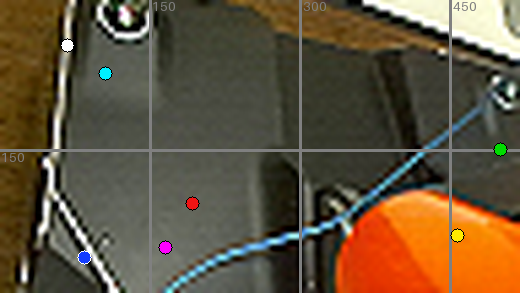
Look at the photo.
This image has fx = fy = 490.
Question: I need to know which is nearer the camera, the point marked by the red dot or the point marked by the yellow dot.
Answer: point marked by the yellow dot

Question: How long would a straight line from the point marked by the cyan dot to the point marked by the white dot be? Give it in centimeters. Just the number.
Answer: 4

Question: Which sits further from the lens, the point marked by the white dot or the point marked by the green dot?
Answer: point marked by the green dot

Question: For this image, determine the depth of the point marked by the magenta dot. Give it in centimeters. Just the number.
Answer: 43

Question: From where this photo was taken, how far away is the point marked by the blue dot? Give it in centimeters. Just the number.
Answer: 42

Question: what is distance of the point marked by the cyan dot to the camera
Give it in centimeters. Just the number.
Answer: 48

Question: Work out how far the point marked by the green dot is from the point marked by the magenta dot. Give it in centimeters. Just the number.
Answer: 49

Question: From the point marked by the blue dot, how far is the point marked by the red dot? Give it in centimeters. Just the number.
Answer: 10

